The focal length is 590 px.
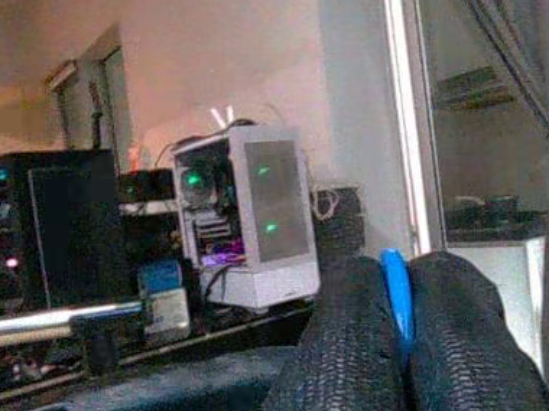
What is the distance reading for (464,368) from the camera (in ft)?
0.200

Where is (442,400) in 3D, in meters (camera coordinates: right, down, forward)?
(0.018, 0.021, 0.059)

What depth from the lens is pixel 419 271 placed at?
8.6 cm

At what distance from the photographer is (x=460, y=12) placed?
136.0 cm

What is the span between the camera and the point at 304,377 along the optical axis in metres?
0.063

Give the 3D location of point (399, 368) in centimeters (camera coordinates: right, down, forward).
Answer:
(1.5, 1.9, 6.6)

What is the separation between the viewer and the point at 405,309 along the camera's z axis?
0.247 feet

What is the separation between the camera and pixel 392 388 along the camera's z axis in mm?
61

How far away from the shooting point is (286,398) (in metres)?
0.063

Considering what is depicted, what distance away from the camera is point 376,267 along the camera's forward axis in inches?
3.46

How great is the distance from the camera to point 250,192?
1.344m

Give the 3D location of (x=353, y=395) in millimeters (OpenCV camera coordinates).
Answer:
(8, 20, 59)
